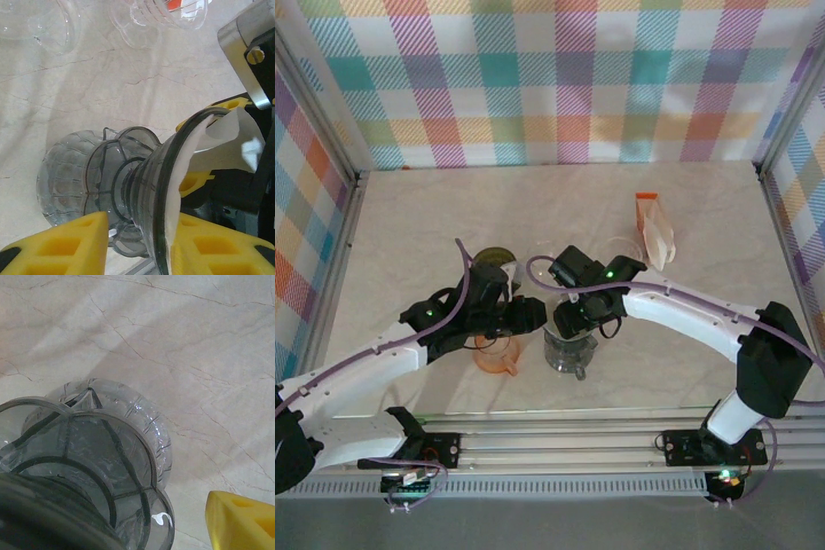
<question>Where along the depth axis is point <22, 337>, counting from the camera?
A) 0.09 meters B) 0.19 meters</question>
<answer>B) 0.19 meters</answer>
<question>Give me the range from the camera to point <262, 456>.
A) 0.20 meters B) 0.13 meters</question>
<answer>A) 0.20 meters</answer>
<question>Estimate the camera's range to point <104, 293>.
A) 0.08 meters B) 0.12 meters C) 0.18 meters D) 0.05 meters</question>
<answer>C) 0.18 meters</answer>
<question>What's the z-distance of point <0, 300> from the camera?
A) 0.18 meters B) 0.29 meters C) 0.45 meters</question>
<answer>A) 0.18 meters</answer>
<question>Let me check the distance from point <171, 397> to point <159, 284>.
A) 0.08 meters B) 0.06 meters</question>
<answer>A) 0.08 meters</answer>
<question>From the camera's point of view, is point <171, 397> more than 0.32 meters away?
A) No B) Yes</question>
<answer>A) No</answer>
